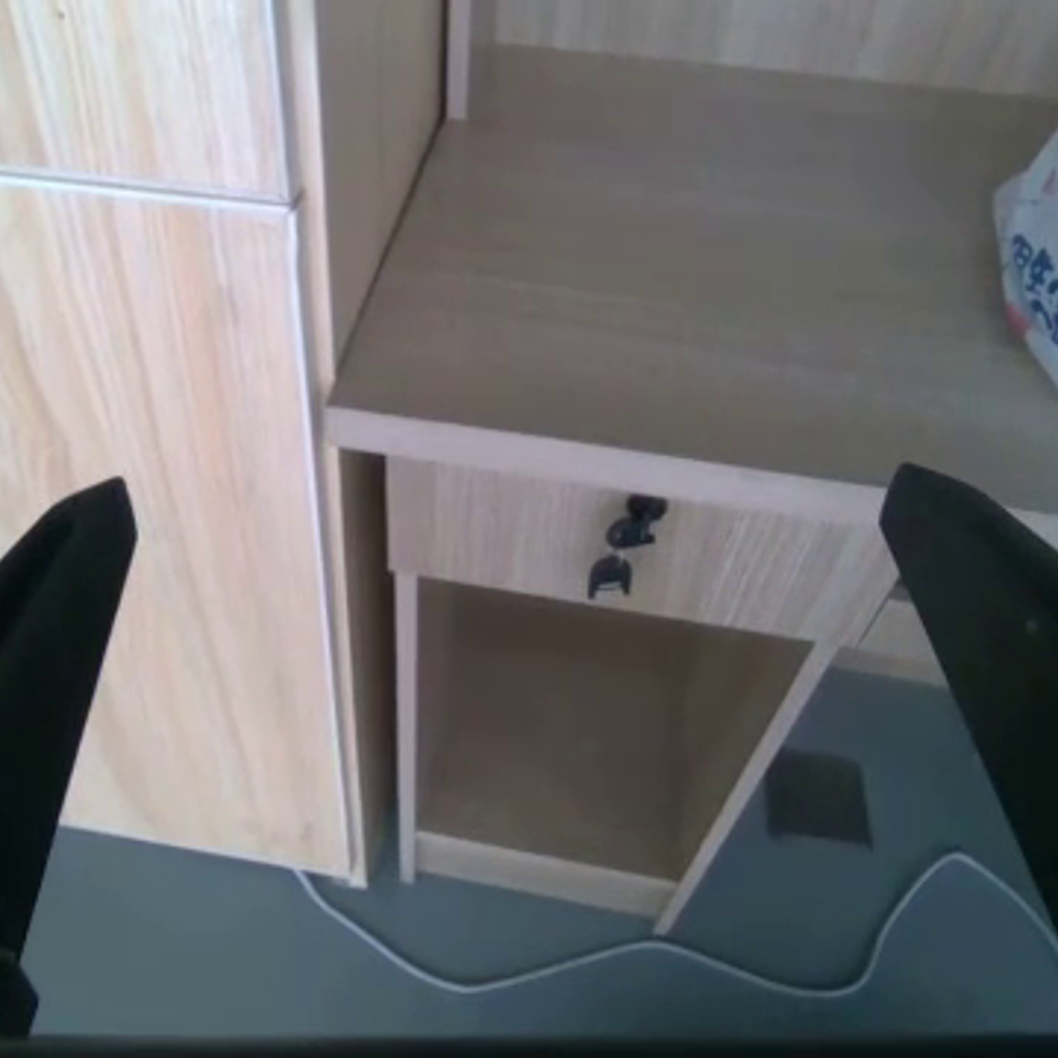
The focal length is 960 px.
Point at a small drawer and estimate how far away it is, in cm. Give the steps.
Location: (750, 571)
Endpoints: (390, 514), (884, 590)
Size in pixels = sqrt((884 - 390)^2 + (590 - 514)^2) = 500 px
Actual size ≈ 29.2 cm
Distance from the camera = focal length * actual size / size in pixels = 960 * 29.2 / 500 = 56.1 cm
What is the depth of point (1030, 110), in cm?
72.3
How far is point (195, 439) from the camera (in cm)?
55.7
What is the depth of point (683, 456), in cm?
49.2
